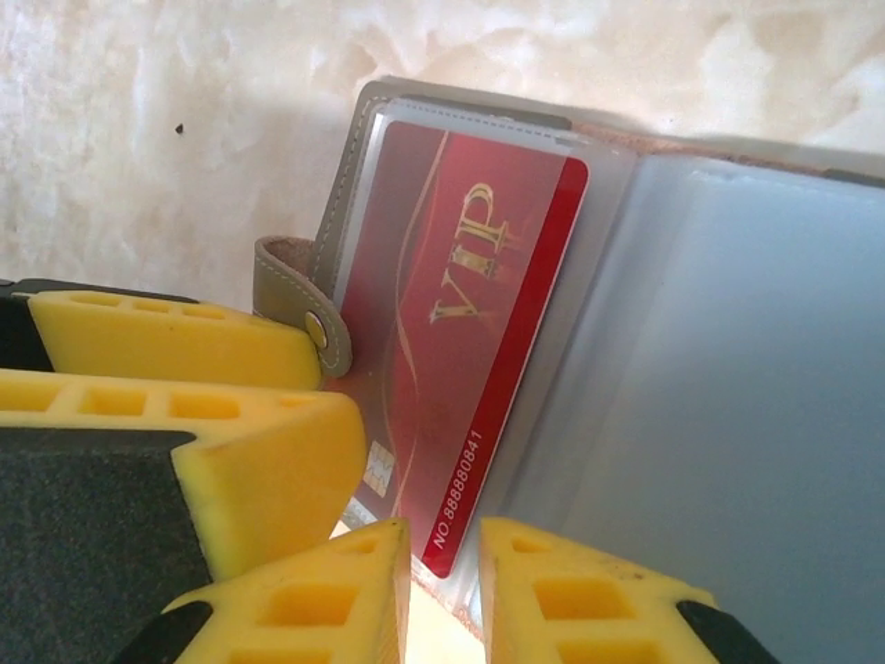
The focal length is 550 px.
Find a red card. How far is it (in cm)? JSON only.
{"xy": [468, 220], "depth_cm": 10.8}
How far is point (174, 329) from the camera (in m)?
0.124
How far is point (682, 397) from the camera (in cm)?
8.5
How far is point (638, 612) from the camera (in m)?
0.061
